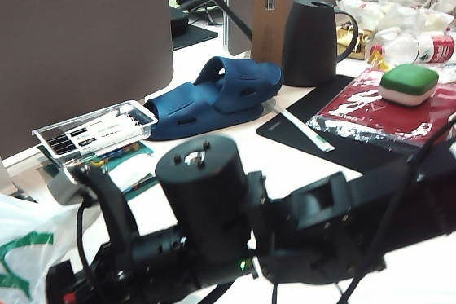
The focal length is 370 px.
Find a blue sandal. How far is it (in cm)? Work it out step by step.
Pixel: (230, 89)
Edges: (205, 65), (221, 127)
Apparent size = sqrt((221 - 205)^2 + (127 - 65)^2) = 64 px
Physical size ≈ 13.1 cm
Depth = focal length * physical size / apparent size = 370 * 13.1 / 64 = 75.7 cm
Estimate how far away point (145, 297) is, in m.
0.289
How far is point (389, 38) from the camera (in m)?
0.971
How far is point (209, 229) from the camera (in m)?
0.258
